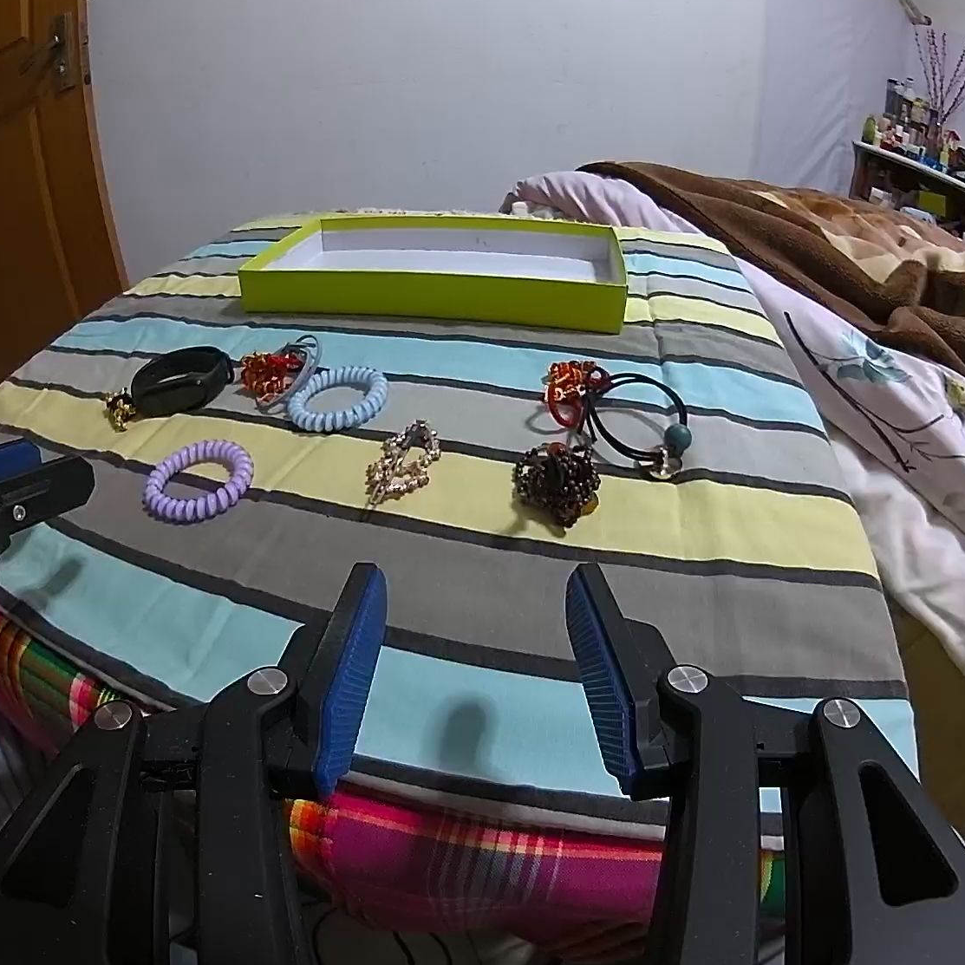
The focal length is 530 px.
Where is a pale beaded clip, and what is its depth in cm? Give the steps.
Pixel: (401, 462)
Edge pixels: (365, 481), (439, 443)
Size in pixels = sqrt((439 - 365)**2 + (481 - 443)**2) = 83 px
True size ~ 3.8 cm
Distance from the camera = focal length * true size / size in pixels = 530 * 3.8 / 83 = 24.3 cm
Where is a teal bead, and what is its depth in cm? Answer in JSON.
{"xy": [679, 439], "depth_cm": 23.3}
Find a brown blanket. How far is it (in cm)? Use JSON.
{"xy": [909, 279], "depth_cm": 51.0}
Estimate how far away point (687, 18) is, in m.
1.200
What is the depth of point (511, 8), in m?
1.102
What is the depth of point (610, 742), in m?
0.075
